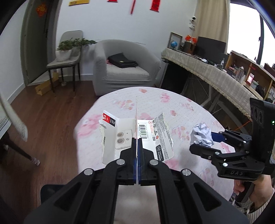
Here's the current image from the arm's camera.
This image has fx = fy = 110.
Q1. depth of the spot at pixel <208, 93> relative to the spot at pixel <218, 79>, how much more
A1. roughly 0.522 m

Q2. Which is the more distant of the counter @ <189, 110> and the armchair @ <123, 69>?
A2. the armchair

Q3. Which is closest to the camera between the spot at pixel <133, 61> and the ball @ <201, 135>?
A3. the ball @ <201, 135>

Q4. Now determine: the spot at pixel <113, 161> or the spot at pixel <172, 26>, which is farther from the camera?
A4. the spot at pixel <172, 26>

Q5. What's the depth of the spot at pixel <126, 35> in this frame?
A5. roughly 1.202 m

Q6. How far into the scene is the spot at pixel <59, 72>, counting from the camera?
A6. roughly 1.258 m

